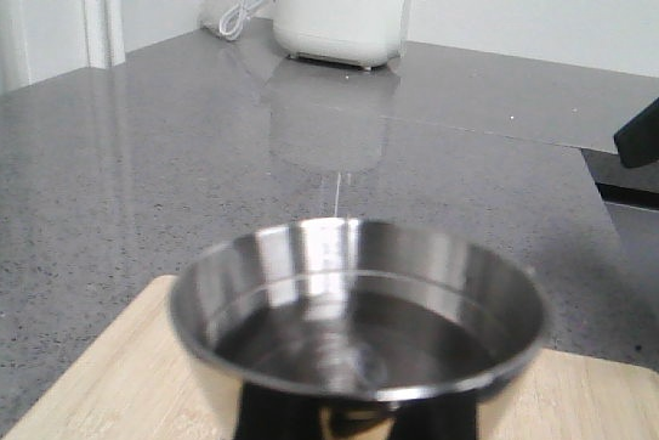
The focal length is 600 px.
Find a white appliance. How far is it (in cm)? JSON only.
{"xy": [339, 27], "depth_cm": 90.4}
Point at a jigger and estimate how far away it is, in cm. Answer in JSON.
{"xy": [354, 366], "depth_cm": 9.1}
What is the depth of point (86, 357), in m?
0.271
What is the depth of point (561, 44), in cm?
122.8
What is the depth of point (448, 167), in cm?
61.1
